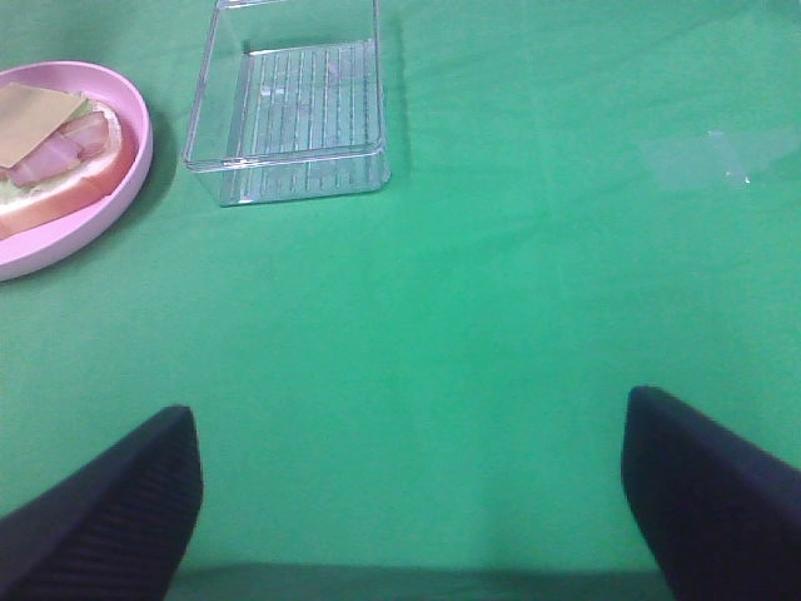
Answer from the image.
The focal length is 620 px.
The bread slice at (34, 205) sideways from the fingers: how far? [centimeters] 24.6 left
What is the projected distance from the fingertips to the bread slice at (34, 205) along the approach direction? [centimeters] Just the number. 32.8
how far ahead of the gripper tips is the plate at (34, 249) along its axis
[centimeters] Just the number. 28.3
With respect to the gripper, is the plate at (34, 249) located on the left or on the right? left
